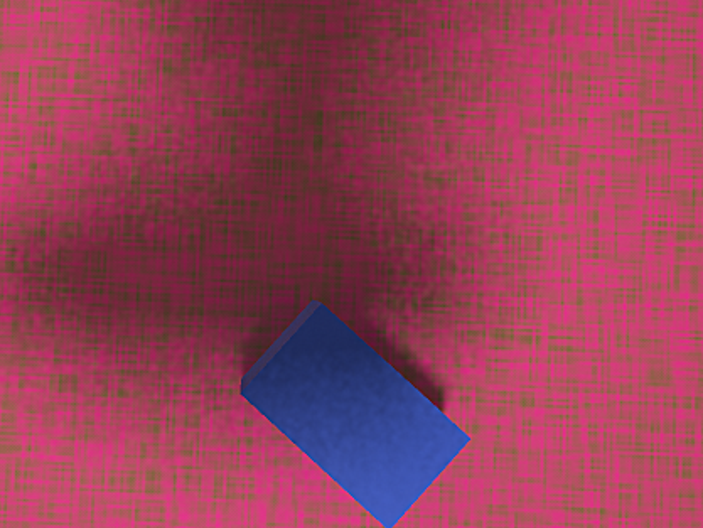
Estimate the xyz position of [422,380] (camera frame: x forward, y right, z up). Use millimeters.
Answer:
(336, 24, -40)

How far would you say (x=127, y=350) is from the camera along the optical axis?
325mm

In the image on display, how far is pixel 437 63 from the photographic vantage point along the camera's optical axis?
338 mm

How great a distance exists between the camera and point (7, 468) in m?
0.320

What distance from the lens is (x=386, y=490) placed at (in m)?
0.292

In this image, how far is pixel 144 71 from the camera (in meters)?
0.327

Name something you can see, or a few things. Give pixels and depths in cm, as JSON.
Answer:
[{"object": "block", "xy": [353, 414], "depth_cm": 29.1}]

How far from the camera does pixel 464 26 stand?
1.114 feet

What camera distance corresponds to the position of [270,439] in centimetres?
33.0

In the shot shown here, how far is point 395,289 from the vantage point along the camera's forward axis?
1.101 feet
